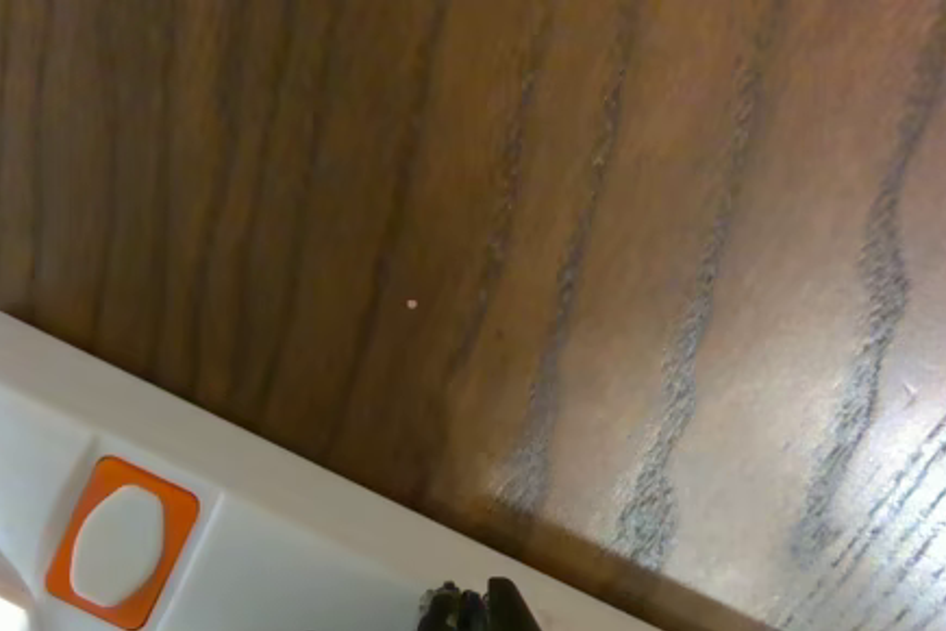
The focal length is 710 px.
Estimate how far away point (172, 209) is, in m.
0.101
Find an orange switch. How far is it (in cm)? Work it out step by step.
Position in the image: (135, 512)
Opposite edges: (87, 612), (155, 475)
Span in pixels = √((155 - 87)² + (612 - 475)²) = 153 px
True span ≈ 2.2 cm
Depth = focal length × true span / span in pixels = 710 × 2.2 / 153 = 10.2 cm
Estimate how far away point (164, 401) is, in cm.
10.8
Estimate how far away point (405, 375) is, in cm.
10.5
